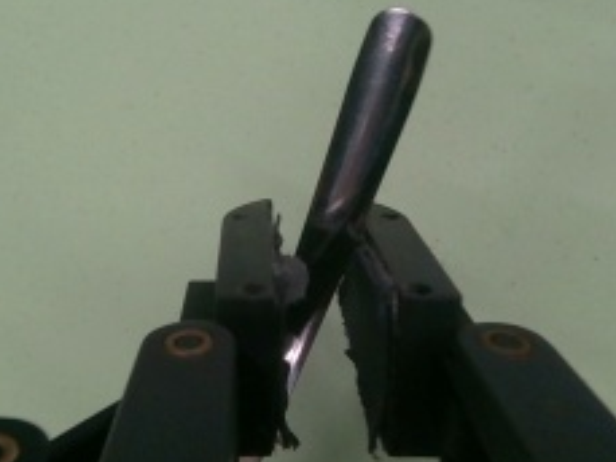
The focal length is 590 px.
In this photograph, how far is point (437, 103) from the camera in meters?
0.153

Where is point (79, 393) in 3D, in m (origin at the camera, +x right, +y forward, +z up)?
(-0.065, 0.161, -0.046)

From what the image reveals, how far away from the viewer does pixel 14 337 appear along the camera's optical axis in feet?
0.559

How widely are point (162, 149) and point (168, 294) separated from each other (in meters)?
0.043

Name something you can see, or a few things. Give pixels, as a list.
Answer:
- handle [369,114]

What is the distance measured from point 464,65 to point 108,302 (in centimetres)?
11.7

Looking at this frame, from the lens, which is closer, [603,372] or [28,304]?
[603,372]

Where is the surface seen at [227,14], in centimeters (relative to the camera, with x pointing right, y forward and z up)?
(-2.5, 17.4, 6.6)

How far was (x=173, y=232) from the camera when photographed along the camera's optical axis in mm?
164

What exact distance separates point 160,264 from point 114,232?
19 mm

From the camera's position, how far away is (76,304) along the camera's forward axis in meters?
0.167

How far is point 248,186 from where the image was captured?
161 mm

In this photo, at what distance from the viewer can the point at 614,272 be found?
135 mm

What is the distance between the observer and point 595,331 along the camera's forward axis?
133mm

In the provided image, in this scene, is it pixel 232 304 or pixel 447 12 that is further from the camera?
pixel 447 12

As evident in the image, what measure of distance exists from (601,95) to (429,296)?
95 mm

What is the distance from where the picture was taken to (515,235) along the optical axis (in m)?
0.141
